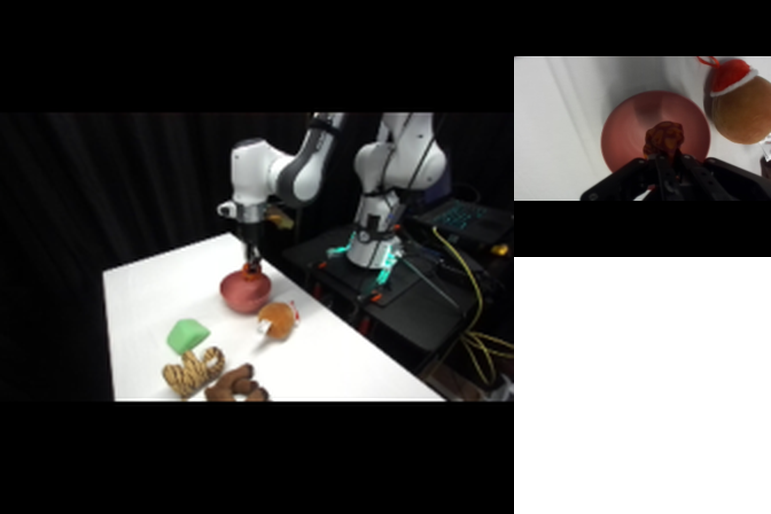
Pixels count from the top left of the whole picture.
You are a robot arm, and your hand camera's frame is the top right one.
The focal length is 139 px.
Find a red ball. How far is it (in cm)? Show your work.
Position in the image: (666, 138)
Opposite edges: (646, 138), (682, 142)
Span in the image = sqrt((682 - 646)^2 + (142 - 138)^2) = 36 px
Actual span ≈ 4.0 cm
Distance from the camera = focal length * actual span / span in the image = 139 * 4.0 / 36 = 15.4 cm
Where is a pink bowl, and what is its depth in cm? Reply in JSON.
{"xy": [629, 129], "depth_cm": 27.2}
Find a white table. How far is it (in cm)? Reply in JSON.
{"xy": [560, 115], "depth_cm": 26.4}
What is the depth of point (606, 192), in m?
0.083
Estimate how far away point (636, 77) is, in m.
0.243
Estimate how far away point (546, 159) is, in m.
0.297
